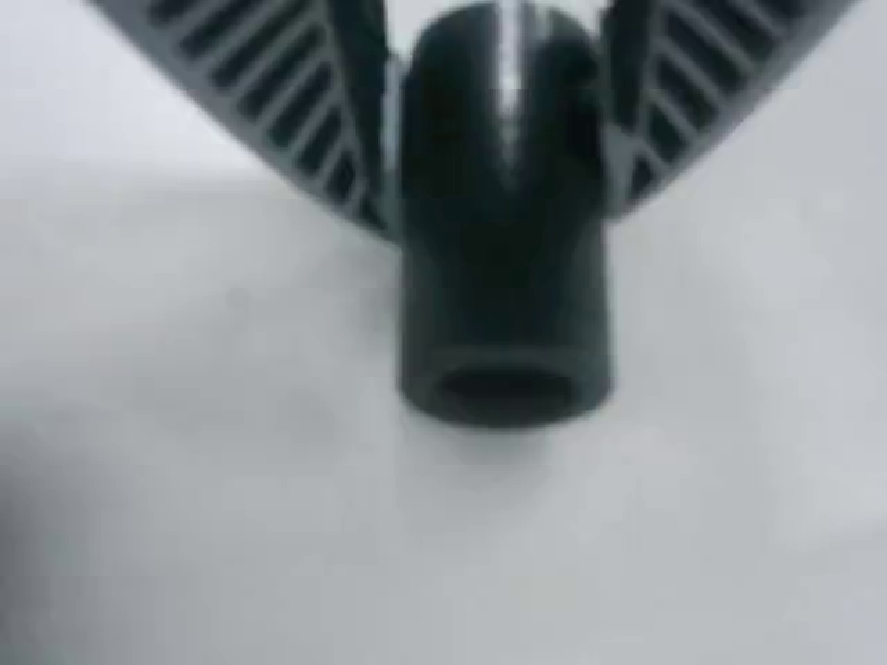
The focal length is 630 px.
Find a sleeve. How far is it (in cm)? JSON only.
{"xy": [506, 291], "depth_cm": 11.2}
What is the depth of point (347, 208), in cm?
12.8
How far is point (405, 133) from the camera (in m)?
0.127
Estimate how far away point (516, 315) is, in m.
0.111
